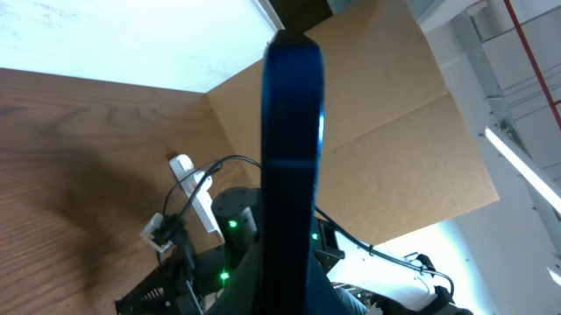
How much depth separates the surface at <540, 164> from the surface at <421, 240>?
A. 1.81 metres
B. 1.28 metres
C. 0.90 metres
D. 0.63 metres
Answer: D. 0.63 metres
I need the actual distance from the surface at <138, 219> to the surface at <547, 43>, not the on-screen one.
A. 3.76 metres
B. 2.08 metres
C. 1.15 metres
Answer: A. 3.76 metres
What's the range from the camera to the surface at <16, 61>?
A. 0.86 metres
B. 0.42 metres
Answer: B. 0.42 metres
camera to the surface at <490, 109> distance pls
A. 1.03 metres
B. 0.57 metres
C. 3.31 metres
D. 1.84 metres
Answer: C. 3.31 metres
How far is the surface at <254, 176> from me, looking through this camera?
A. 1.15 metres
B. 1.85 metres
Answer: A. 1.15 metres
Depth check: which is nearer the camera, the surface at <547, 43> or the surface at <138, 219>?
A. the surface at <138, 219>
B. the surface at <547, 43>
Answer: A. the surface at <138, 219>
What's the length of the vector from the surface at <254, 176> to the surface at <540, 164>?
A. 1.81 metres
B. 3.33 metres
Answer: B. 3.33 metres
